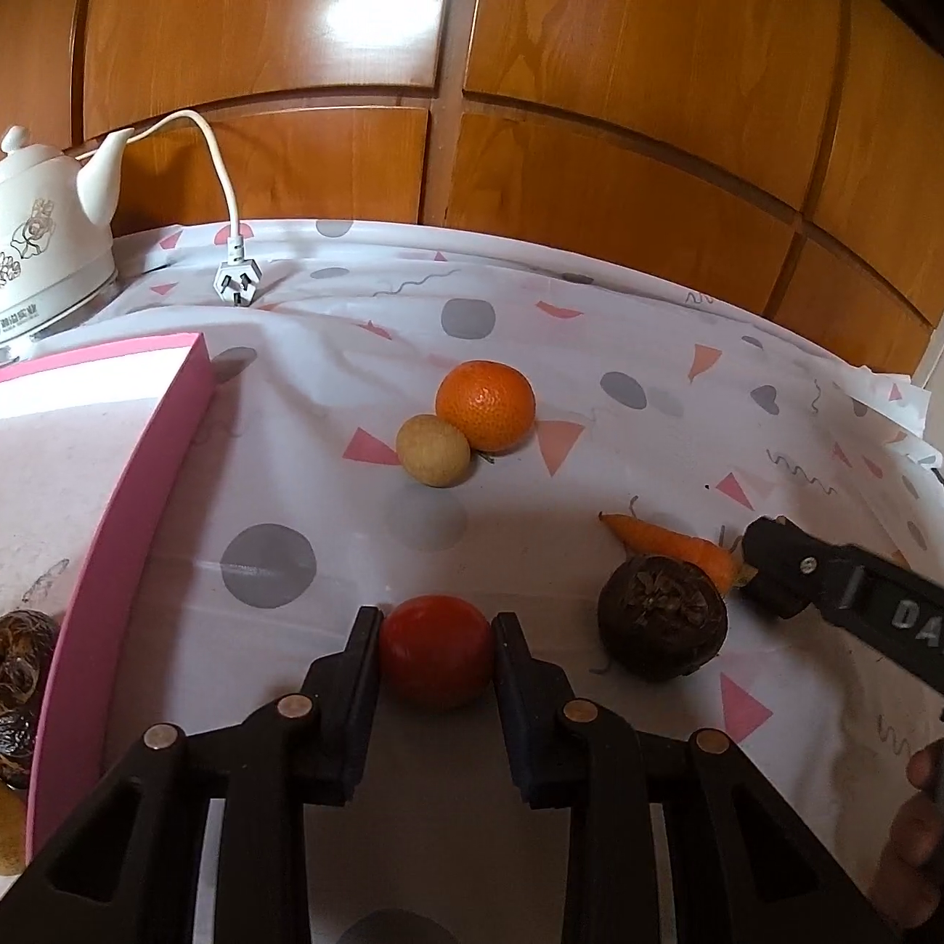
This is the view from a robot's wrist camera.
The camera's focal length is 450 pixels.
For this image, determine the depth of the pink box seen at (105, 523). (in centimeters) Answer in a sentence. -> The pink box seen at (105, 523) has a depth from the camera of 9.4 centimeters.
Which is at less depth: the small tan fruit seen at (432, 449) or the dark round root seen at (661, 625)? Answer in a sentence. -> Comparing how far the small tan fruit seen at (432, 449) and the dark round root seen at (661, 625) are from the camera, the nearer is the dark round root.
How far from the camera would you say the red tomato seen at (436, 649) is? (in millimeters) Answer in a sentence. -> Seen from the camera, the red tomato seen at (436, 649) lies at a depth of 100 millimeters.
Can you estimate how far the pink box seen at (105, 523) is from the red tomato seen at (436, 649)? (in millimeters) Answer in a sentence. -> The distance of the red tomato seen at (436, 649) from the pink box seen at (105, 523) is about 92 millimeters.
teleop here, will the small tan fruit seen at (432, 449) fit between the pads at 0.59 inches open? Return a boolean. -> false
